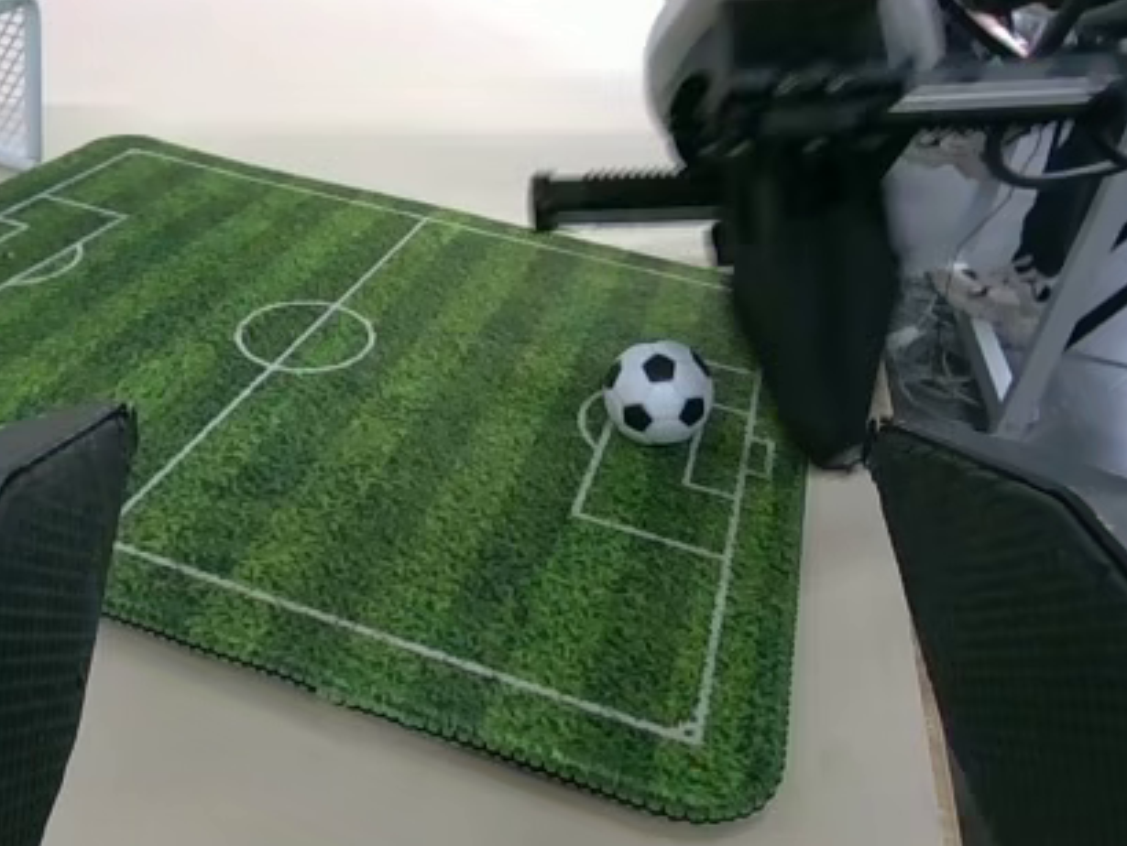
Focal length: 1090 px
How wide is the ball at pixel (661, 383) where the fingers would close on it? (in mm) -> About 24 mm.
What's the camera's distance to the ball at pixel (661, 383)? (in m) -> Somewhere near 0.238 m.
